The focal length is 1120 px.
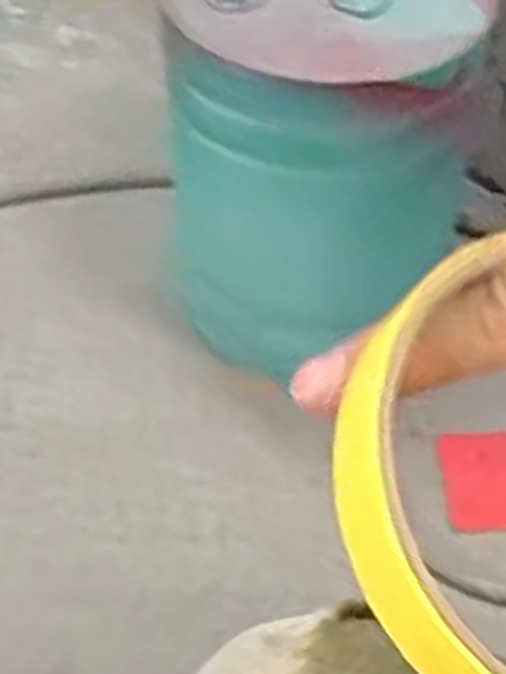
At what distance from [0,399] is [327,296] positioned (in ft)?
1.00

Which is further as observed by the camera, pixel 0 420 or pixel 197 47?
pixel 0 420

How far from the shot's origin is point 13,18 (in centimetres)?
138.6

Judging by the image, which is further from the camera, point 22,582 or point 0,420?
point 0,420

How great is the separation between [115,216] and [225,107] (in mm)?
315

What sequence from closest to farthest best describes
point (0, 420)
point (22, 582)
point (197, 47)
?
1. point (197, 47)
2. point (22, 582)
3. point (0, 420)

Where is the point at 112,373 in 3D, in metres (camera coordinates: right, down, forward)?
(-0.125, 0.032, 1.026)

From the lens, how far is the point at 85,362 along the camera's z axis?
40.77 inches

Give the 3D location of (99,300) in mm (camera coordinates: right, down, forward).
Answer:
(-143, -34, 1074)

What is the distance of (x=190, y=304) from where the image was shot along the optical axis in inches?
40.40

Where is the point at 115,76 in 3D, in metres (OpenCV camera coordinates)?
(-0.160, -0.306, 1.328)

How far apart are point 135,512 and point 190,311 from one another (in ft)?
0.64

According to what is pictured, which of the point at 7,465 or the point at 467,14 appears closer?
the point at 467,14

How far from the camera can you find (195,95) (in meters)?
0.84

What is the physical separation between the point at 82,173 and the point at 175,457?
397 millimetres

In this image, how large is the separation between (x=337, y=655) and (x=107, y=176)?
3.051 feet

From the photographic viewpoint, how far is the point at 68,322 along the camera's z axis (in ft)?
3.49

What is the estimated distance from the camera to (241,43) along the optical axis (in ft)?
2.65

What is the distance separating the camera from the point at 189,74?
0.83m

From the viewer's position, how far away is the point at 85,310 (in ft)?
3.51

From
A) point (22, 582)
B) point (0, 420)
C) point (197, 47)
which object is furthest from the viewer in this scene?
point (0, 420)

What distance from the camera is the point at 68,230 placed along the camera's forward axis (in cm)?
112.8
